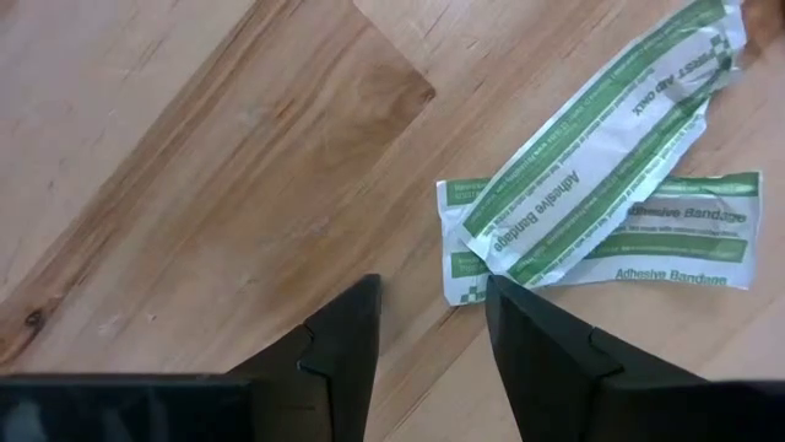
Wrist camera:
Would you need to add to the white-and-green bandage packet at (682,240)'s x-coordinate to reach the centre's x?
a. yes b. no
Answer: b
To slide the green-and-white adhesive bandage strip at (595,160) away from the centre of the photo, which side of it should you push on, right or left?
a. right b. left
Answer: b
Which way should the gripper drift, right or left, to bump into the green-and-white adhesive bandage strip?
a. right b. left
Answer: a
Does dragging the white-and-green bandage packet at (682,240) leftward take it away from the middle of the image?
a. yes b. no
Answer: b
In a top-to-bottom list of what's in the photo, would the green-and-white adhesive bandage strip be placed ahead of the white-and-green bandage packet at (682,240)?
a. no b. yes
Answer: b
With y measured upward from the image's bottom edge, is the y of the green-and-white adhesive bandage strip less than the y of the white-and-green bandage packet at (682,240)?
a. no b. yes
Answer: a
